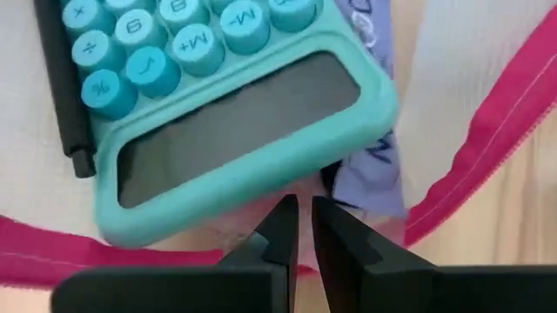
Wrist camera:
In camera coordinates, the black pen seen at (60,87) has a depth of 10.0 centimeters.
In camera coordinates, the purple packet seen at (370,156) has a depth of 11.6 centimeters.
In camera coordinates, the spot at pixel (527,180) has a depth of 16.5 centimeters.
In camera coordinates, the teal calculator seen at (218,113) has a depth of 9.5 centimeters.
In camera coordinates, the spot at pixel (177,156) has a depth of 9.4 centimeters.
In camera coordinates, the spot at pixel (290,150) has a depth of 8.5 centimeters.
